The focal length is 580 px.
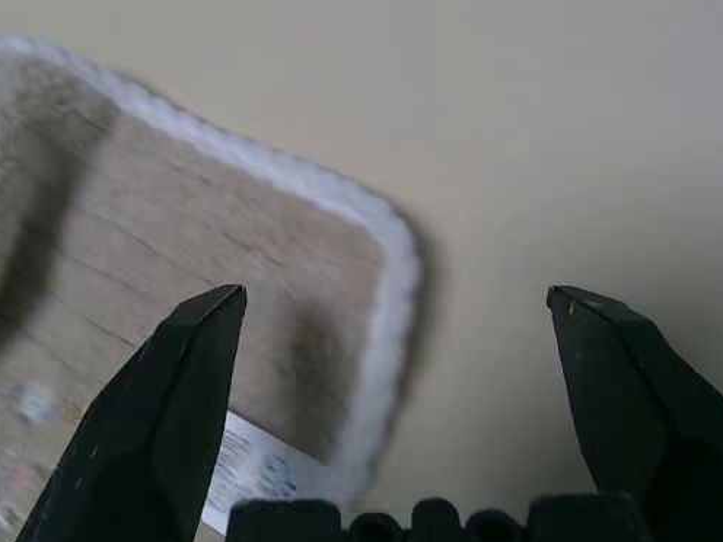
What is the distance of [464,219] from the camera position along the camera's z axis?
0.142 m

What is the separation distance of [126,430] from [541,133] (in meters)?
0.119

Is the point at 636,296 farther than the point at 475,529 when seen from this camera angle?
Yes

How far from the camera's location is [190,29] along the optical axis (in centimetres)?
17.7

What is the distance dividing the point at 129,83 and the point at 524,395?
13.7cm

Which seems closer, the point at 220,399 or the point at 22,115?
the point at 220,399

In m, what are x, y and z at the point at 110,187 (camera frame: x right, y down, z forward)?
(-0.067, -0.022, 0.148)

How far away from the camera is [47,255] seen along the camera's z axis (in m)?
0.144

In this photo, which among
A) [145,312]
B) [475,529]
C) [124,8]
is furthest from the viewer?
[124,8]

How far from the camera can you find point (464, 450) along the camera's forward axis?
0.125 meters

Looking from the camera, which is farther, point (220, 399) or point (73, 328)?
point (73, 328)

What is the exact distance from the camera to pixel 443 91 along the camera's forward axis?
0.509 feet

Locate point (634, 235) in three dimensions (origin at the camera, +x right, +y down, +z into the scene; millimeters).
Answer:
(63, -8, 135)

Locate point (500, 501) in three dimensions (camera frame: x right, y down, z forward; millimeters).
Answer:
(29, 48, 121)

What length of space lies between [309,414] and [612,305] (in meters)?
0.067

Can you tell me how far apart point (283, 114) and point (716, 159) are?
109 mm

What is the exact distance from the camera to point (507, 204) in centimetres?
14.2

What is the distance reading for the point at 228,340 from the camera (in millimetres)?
110

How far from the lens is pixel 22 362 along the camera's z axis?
0.138 metres

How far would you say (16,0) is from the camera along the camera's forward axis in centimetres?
19.5

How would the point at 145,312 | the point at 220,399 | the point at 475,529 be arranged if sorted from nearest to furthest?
the point at 475,529
the point at 220,399
the point at 145,312

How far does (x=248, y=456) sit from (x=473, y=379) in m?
0.053
